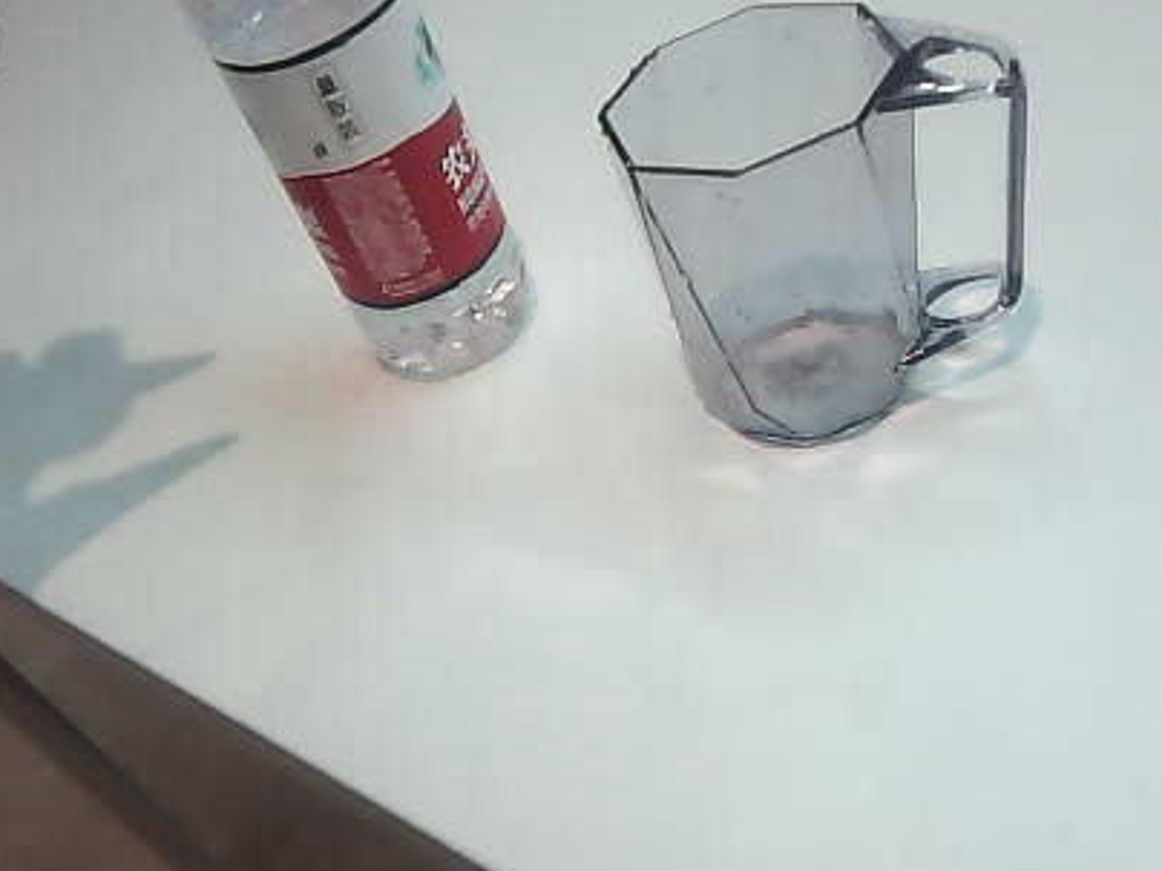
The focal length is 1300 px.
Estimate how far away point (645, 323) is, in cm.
45.4
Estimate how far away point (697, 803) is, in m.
0.321
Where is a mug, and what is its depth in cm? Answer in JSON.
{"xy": [803, 334], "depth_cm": 36.0}
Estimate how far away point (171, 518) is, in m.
0.462
